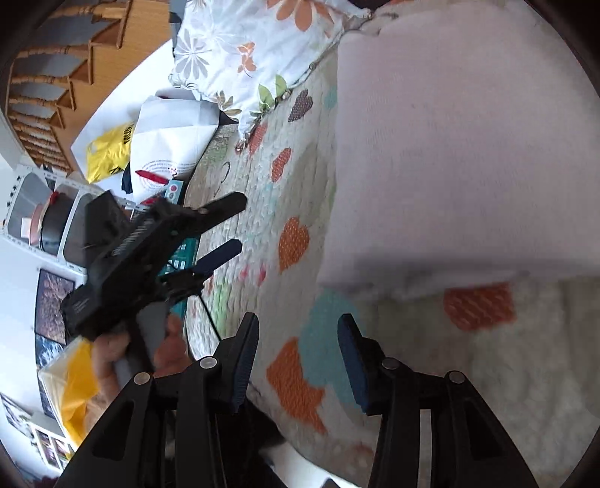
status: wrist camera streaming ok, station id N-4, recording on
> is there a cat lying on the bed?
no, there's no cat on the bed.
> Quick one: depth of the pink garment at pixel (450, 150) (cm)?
7.8 cm, roughly.
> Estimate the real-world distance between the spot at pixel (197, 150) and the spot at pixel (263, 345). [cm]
About 73.2 cm.
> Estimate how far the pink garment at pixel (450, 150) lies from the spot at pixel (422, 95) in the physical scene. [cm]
About 4.3 cm apart.
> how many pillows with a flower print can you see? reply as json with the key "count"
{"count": 1}
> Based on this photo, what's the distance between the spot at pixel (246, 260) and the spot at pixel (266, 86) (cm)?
36.5 cm
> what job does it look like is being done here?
someone seems to be folding a pink cloth on a bed using hand-held grippers.
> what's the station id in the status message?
it's N-4
